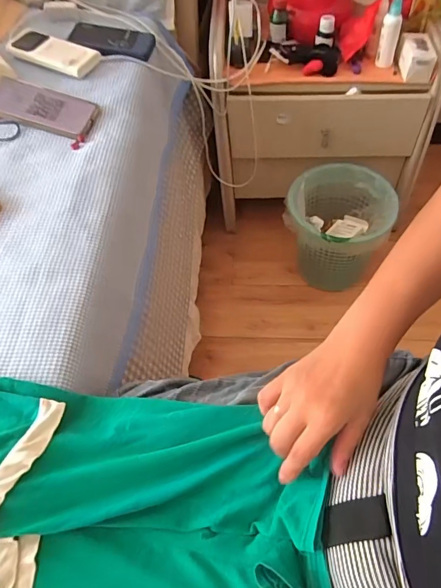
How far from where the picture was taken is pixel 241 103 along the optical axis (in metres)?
0.935

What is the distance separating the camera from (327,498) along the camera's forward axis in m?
0.345

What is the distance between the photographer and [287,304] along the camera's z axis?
1076mm

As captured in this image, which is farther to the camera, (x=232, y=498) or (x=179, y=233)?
(x=179, y=233)

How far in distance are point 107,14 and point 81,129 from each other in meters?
0.338

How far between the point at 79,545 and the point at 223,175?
870mm

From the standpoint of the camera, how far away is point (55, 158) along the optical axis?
26.33 inches

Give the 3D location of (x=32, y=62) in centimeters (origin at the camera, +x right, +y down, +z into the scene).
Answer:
(-30.9, -38.8, 79.1)

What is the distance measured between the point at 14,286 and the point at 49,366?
104 millimetres

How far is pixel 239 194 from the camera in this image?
1.158 meters

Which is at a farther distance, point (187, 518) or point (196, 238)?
point (196, 238)

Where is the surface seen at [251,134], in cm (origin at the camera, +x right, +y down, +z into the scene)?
(8.4, -35.9, 98.3)

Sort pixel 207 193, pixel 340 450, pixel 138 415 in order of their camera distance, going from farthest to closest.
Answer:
pixel 207 193, pixel 138 415, pixel 340 450

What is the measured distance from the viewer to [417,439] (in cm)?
27.3

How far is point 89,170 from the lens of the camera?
0.652m

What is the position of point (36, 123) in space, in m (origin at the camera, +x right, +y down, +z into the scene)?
(-0.272, -0.256, 0.703)

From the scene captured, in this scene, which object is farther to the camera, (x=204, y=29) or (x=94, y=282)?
(x=204, y=29)

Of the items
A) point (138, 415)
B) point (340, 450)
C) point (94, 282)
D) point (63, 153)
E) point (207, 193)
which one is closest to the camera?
point (340, 450)

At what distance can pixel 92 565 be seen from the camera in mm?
360

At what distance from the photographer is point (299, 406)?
0.342 meters

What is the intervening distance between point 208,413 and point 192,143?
0.765 meters

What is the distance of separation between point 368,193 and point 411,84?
24.0 cm

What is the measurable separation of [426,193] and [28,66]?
1129mm
